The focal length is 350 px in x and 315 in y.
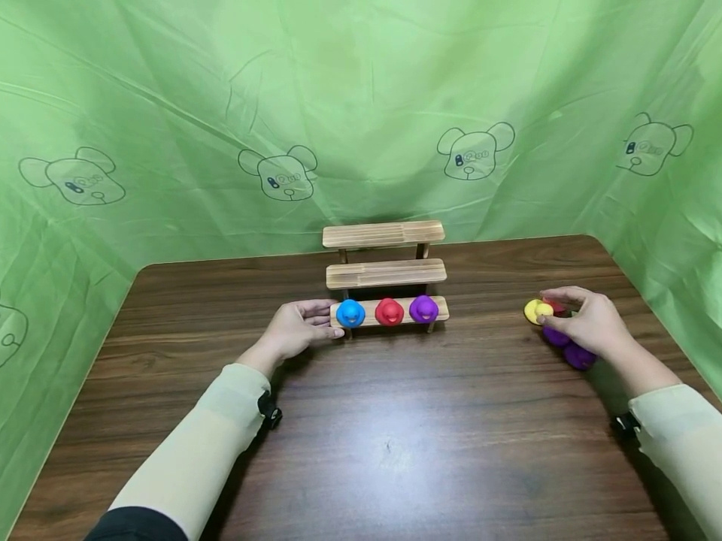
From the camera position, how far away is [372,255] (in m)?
0.75

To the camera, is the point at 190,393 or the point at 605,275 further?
the point at 605,275

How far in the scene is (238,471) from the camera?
1.628 feet

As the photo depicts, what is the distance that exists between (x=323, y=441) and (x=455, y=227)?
49.6 centimetres

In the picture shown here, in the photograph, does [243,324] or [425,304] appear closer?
[425,304]

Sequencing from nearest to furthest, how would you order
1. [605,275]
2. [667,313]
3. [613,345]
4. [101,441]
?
[613,345]
[101,441]
[667,313]
[605,275]

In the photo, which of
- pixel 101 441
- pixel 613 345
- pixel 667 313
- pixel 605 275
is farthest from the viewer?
pixel 605 275

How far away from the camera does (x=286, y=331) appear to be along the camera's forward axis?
516 mm

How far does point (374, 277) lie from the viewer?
57.6 centimetres

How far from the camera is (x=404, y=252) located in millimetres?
762

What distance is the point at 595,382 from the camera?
1.766ft

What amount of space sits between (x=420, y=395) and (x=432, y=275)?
0.698ft

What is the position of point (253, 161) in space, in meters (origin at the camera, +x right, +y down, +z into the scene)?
(-0.167, -0.190, 0.551)

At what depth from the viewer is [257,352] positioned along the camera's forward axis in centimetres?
49.2

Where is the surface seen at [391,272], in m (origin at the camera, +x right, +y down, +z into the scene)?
(0.051, 0.004, 0.581)

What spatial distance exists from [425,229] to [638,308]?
0.43 metres

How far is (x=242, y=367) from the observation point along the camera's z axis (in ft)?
1.54

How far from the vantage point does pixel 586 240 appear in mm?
740

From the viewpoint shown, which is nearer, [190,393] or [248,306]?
[190,393]

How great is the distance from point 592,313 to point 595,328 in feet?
0.09

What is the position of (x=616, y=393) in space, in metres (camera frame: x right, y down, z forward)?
(0.390, 0.208, 0.522)

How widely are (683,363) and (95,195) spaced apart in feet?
3.38

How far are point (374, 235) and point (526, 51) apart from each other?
33.4cm
